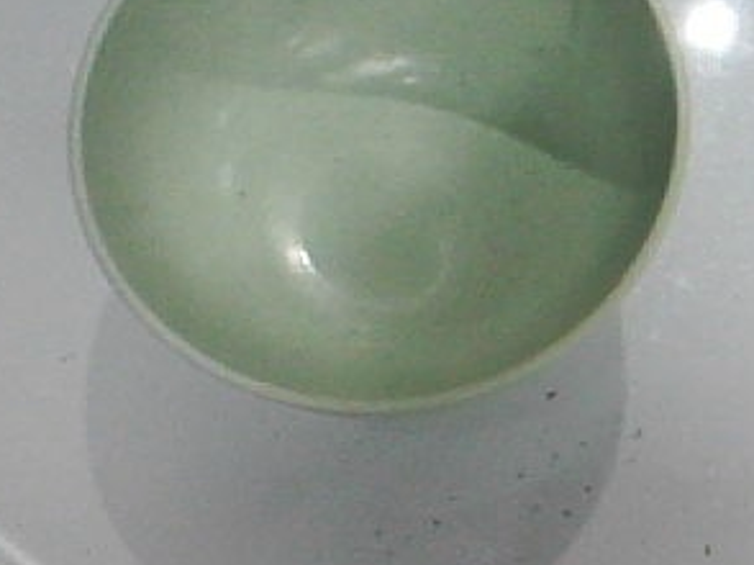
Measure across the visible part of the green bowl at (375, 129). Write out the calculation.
True size ≈ 13.0 cm
Edges: (73, 133), (678, 133)
Size in pixels = 678 − 73 = 605 px
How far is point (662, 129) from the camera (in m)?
0.277
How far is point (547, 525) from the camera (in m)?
0.316
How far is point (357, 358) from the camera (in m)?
0.303
